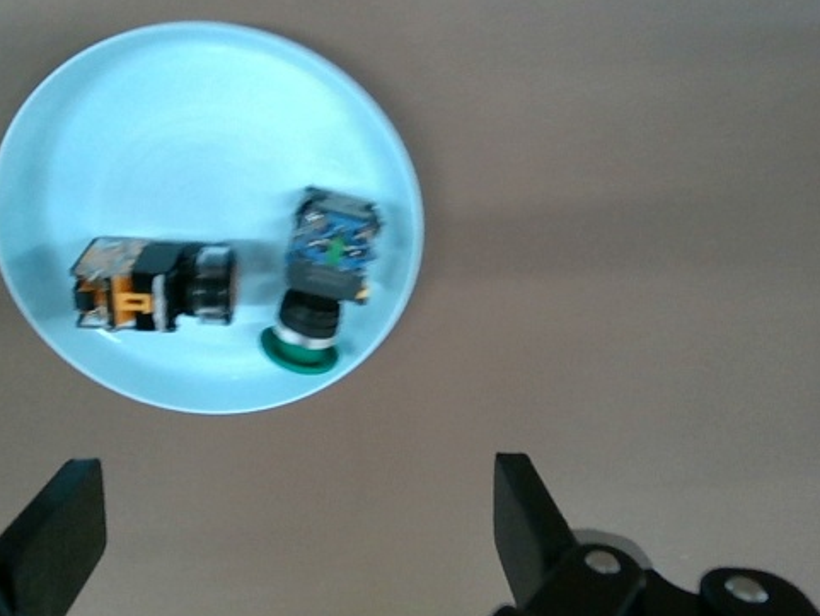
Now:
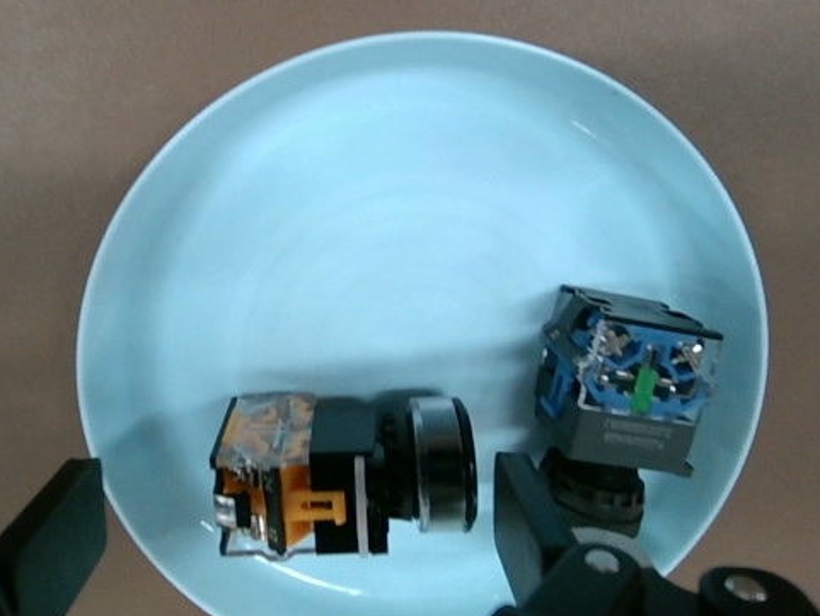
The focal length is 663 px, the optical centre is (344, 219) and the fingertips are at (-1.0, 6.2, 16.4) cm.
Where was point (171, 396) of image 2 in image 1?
[54, 234]
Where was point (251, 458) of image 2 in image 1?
[97, 271]
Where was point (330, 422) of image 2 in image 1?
[150, 255]
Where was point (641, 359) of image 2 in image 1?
[334, 234]
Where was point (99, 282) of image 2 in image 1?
[5, 157]
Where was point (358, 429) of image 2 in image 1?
[165, 260]
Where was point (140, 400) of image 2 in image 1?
[33, 235]
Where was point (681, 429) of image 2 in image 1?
[356, 276]
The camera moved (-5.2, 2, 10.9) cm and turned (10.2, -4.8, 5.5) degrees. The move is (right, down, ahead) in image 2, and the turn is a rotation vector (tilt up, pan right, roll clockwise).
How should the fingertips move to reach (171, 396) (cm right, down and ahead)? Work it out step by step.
Match in image 1: (54, 234)
Lens distortion: small
Corrected for the turn = (54, 234) rotated by (-10.2, 4.8, -5.5) degrees = (120, 376)
Parallax in x = 120 - 171 = -51 px
Pixels from centre = 120 - 344 = -224 px
Depth = (focal length * move right - pixels from centre * move ahead) / parallax = (663 * (-5.2) - (-224) * 10.9) / (-51) = (-3447.6 - (-2441.6)) / (-51) = -1006 / (-51) = 19.7 cm
Right of the camera = (x - centre x) * depth / focal length = (171 - 344) * 19.7 / 663 = -5.1 cm
Down from the camera = (y - centre y) * depth / focal length = (396 - 219) * 19.7 / 663 = 5.3 cm
Offset = (right, down, depth) - fingertips = (-5.1, 5.3, 19.7) - (-1.0, 6.2, 16.4) = (-4.1, -0.9, 3.3) cm
Would closing now pinch that exact spot? no
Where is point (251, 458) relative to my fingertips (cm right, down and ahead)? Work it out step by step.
Match in image 1: (97, 271)
Lens distortion: small
Corrected for the turn = (97, 271) rotated by (-10.2, 4.8, -5.5) degrees = (163, 411)
Parallax in x = 163 - 251 = -88 px
Pixels from centre = 163 - 344 = -181 px
Depth = (focal length * move right - pixels from centre * move ahead) / parallax = (663 * (-5.2) - (-181) * 10.9) / (-88) = (-3447.6 - (-1972.9)) / (-88) = -1474.7 / (-88) = 16.8 cm
Right of the camera = (x - centre x) * depth / focal length = (251 - 344) * 16.8 / 663 = -2.4 cm
Down from the camera = (y - centre y) * depth / focal length = (458 - 219) * 16.8 / 663 = 6.1 cm
Offset = (right, down, depth) - fingertips = (-2.4, 6.1, 16.8) - (-1.0, 6.2, 16.4) = (-1.4, -0.1, 0.4) cm
Would closing now pinch that exact spot? yes
